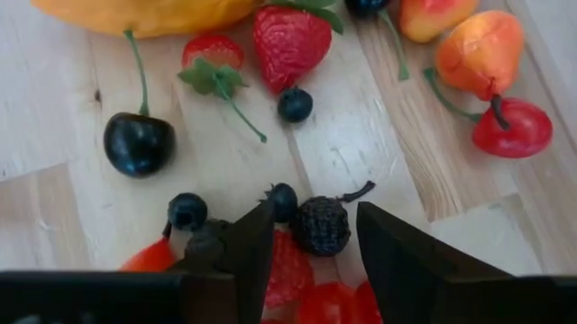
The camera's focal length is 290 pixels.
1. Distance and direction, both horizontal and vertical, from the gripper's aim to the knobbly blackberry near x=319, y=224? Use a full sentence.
Centering the claw on the knobbly blackberry near x=319, y=224 means moving it 0.1 inches to the right and 0.2 inches down.
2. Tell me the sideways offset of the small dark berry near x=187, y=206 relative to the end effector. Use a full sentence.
To line the gripper up with the small dark berry near x=187, y=206, it needs to move 2.0 inches to the left.
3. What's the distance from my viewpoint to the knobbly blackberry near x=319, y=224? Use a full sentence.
The knobbly blackberry near x=319, y=224 is at a depth of 4.3 inches.
